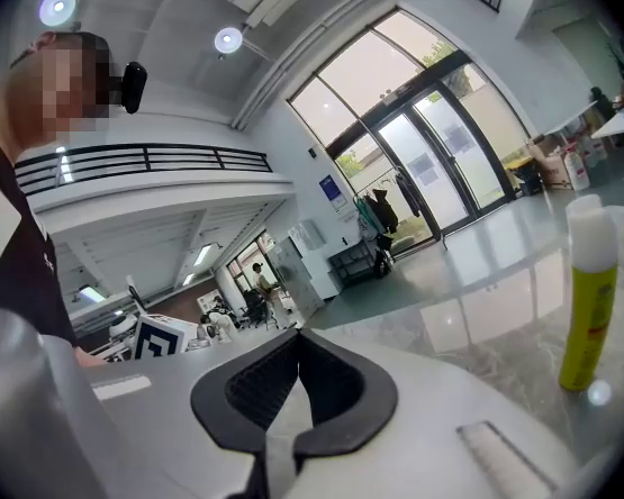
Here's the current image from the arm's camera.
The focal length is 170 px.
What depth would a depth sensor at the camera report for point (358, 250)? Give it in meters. Approx. 3.22 m.
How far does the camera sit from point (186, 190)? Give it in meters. Approx. 1.79 m.
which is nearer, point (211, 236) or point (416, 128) Point (416, 128).
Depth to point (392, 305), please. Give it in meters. Approx. 1.88 m.
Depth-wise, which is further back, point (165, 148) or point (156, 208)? Point (165, 148).
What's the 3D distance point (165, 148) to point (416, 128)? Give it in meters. Approx. 4.24 m.
